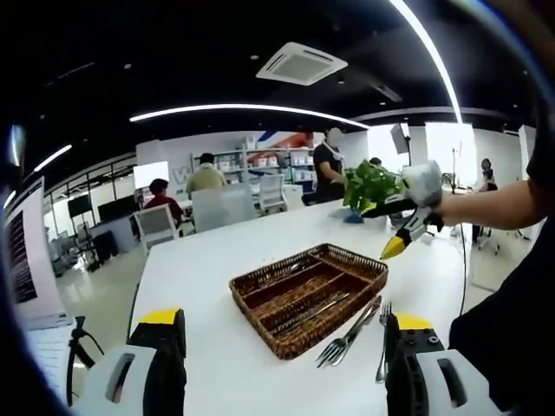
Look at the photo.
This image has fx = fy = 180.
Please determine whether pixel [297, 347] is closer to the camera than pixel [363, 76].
Yes.
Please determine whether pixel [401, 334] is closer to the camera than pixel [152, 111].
Yes.
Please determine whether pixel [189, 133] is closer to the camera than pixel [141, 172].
No.
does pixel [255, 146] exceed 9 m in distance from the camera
No.
